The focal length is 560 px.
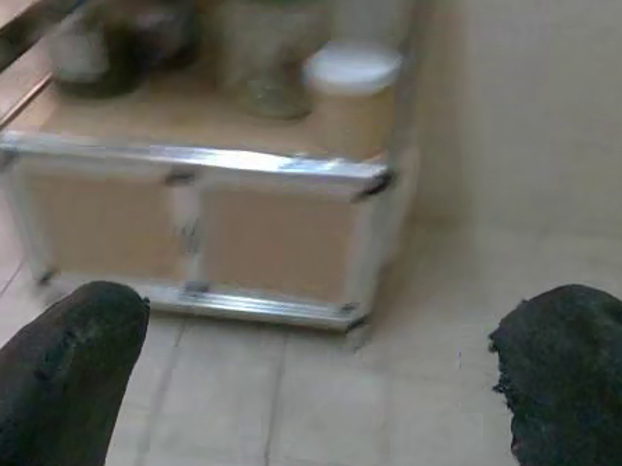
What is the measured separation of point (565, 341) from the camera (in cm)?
8.3

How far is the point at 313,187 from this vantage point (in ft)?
2.664

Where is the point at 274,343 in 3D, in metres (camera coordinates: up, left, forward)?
(-0.198, 0.067, 1.004)

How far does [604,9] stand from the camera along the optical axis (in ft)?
3.178

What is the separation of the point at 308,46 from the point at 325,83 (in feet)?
0.322

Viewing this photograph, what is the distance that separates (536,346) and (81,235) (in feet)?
3.006

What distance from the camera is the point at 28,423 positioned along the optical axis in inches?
2.41

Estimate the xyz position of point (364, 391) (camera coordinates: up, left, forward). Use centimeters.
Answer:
(-26.5, -8.8, 93.7)

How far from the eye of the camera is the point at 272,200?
2.724 ft

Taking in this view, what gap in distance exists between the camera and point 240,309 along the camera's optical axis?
95.2 centimetres

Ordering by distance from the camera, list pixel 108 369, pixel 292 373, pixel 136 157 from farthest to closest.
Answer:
1. pixel 292 373
2. pixel 136 157
3. pixel 108 369

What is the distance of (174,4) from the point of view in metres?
0.925

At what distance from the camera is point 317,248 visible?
0.872 metres

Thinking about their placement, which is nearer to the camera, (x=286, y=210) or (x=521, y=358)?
(x=521, y=358)

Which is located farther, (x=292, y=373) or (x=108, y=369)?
(x=292, y=373)

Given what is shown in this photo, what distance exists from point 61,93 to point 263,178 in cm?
37.4

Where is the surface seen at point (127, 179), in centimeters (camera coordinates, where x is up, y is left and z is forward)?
(7.9, 27.4, 83.1)

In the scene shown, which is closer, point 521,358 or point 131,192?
point 521,358

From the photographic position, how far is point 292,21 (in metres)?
0.818

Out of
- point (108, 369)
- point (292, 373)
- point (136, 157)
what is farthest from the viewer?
point (292, 373)

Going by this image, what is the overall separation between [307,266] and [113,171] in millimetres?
330

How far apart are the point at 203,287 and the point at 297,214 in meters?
0.232

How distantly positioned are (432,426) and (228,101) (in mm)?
611
